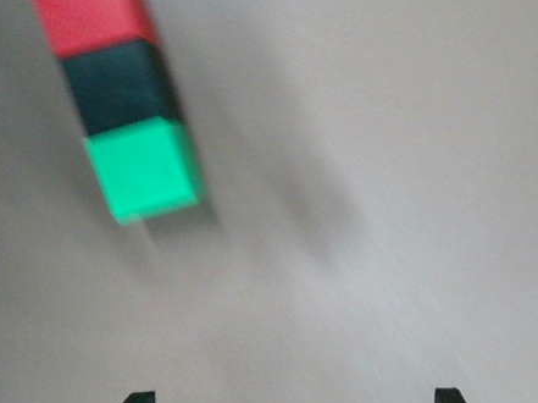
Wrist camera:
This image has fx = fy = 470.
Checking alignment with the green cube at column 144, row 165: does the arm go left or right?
left
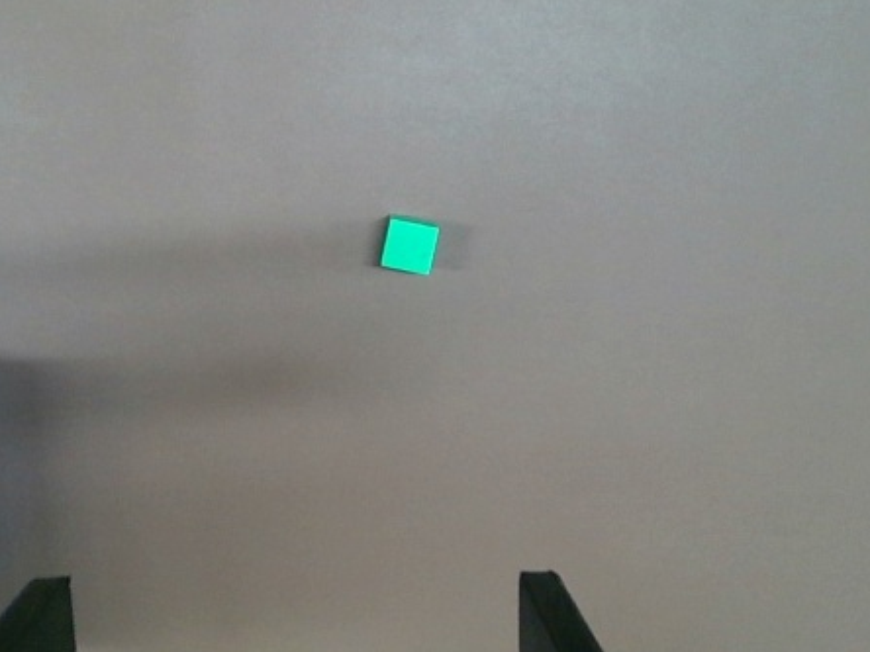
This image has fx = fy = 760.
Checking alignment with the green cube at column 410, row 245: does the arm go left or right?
right
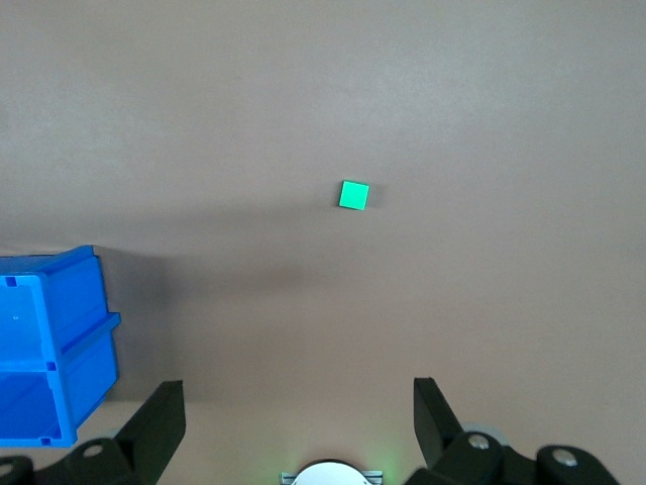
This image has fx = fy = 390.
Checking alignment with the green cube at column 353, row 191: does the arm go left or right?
right
